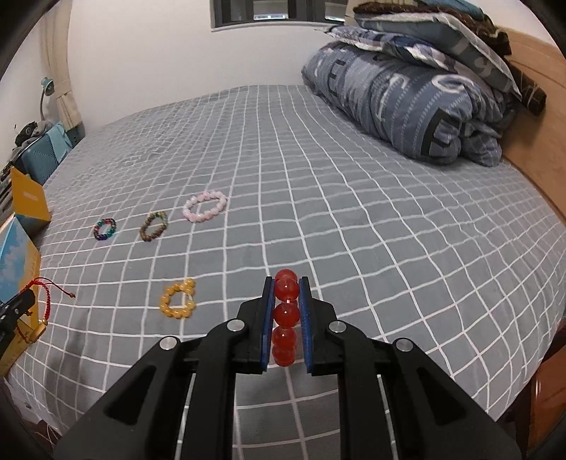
The distance between the camera and point (299, 214) comes out to 304mm.
The front-to-back separation from point (431, 275) back to point (138, 228) is 80mm.
The distance between the camera and point (382, 252) comes out to 247mm.
Along the camera's viewing axis, point (345, 208) is 308mm out.
In camera coordinates, point (410, 328) has a depth of 175mm.
Point (351, 173) has a depth from the camera of 386mm.
